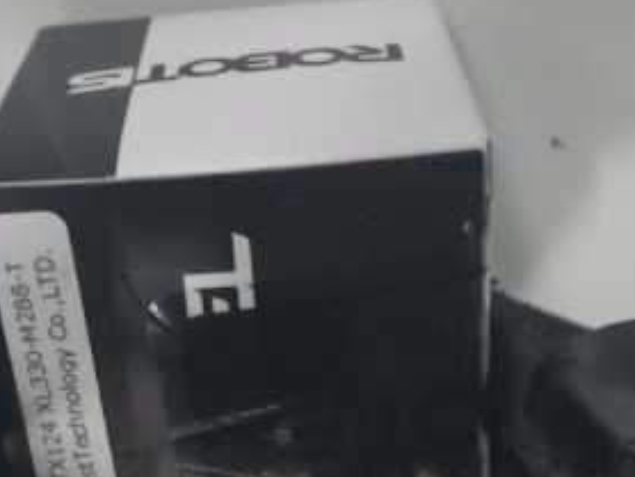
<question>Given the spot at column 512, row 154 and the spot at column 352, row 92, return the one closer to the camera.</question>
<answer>The spot at column 352, row 92</answer>
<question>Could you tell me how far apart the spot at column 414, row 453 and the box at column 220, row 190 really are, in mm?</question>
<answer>33 millimeters</answer>
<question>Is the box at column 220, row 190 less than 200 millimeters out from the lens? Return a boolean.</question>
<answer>True</answer>
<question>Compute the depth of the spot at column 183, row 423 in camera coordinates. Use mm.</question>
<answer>140 millimeters</answer>
